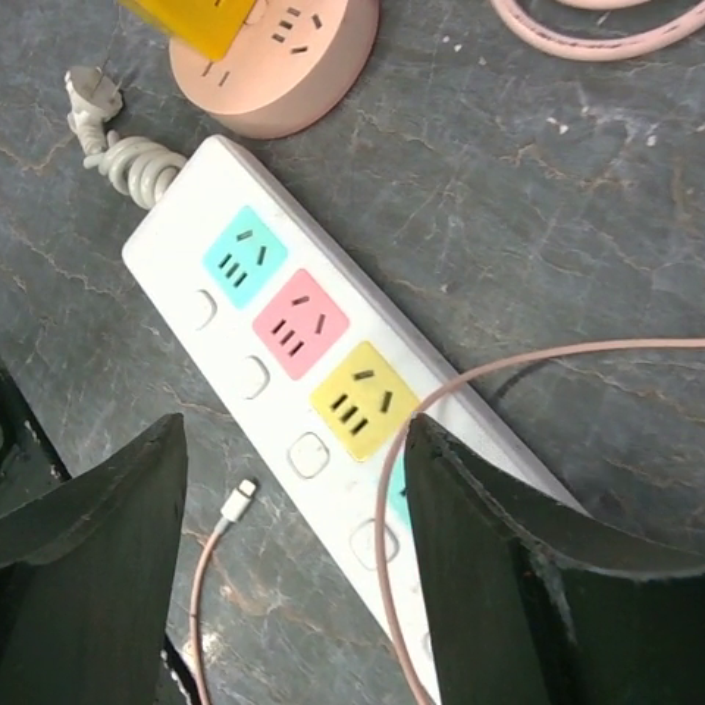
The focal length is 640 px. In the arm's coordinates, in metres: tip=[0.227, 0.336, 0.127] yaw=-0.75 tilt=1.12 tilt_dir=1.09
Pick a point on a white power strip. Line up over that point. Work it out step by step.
White power strip: at (320, 366)
Going straight down, the gripper lands at: (443, 438)
Gap right in the picture ≈ -0.039 m
Gap up in the picture ≈ 0.027 m
Picture right, in the arm's axes = (cos(yaw), sin(yaw)) = (cos(-0.75), sin(-0.75)) = (0.732, -0.682)
Picture up, in the arm's axes = (-sin(yaw), cos(yaw)) = (0.682, 0.732)
Move = gap right × picture right + gap up × picture up = -0.039 × (0.732, -0.682) + 0.027 × (0.682, 0.732) = (-0.010, 0.046) m
New position = tip + move = (0.227, 0.336) + (-0.010, 0.046) = (0.217, 0.382) m
Distance to move = √((-0.010)² + 0.046²) = 0.047 m
Lined up before moving (within 0.02 m)? 0.047 ≥ 0.02, so no
